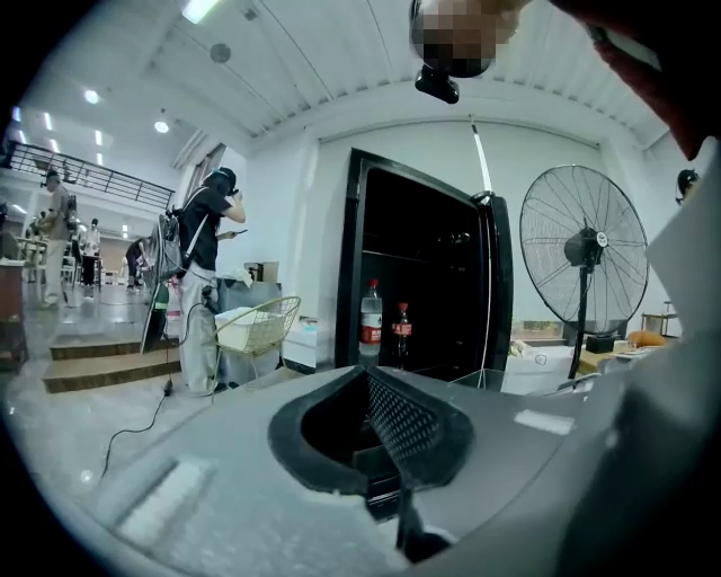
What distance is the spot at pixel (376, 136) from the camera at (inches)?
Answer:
Around 58 in.
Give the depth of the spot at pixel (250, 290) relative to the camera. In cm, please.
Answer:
The spot at pixel (250, 290) sits about 114 cm away.
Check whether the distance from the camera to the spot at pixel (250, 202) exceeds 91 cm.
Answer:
yes
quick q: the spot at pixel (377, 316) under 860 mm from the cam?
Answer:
yes
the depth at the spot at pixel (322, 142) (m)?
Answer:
It's 1.70 m away.
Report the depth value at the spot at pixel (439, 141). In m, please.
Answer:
I'd say 1.26 m.
